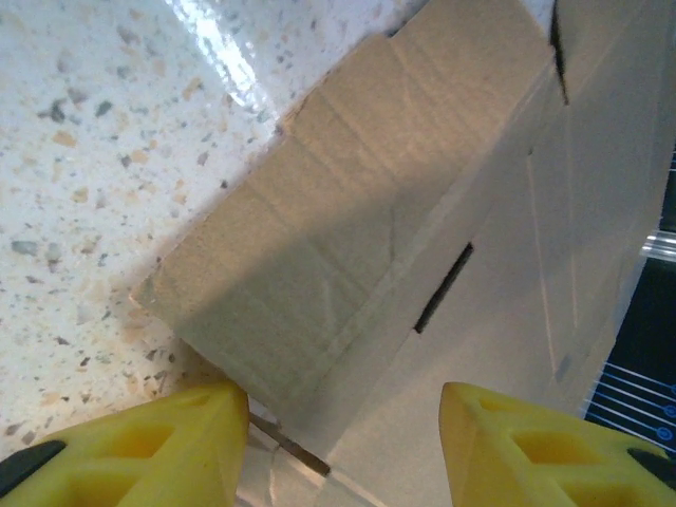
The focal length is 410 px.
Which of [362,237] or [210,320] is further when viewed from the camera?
[362,237]

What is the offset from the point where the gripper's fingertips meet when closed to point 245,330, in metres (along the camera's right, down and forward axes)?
(-0.022, -0.017, -0.003)

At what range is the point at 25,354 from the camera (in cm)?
6.7

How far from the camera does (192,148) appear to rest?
7.9 centimetres

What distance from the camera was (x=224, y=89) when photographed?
8.0 cm

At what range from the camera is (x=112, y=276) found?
7.3 centimetres

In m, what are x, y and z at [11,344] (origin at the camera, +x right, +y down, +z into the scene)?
(-0.052, 0.015, 0.065)

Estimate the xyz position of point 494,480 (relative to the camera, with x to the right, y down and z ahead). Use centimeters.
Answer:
(2.4, 3.5, 6.2)

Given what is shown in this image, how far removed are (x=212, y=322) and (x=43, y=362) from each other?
0.03m

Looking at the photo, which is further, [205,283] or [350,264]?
[350,264]

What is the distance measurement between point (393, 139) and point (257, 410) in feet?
0.27

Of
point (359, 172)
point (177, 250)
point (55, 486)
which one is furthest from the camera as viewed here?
point (359, 172)

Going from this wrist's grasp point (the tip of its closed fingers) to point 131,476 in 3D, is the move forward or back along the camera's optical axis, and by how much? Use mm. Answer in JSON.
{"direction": "back", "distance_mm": 35}

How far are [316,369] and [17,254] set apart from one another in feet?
0.23

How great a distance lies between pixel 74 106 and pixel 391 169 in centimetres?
7.5

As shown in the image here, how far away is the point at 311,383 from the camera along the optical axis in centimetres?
10.6

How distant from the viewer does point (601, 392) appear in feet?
2.20

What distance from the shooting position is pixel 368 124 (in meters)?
0.11

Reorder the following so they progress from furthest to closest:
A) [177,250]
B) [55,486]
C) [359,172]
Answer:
1. [359,172]
2. [177,250]
3. [55,486]

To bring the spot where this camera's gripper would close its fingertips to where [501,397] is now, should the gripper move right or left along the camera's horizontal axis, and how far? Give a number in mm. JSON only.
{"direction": "right", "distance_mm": 31}

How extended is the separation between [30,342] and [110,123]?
0.04 m

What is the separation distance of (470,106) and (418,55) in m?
0.03

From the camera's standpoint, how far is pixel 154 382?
8.4 centimetres

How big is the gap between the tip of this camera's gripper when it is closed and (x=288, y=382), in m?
0.02

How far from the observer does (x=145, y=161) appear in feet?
0.24

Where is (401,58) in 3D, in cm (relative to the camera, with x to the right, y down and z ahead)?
(1.7, -5.3, 11.1)
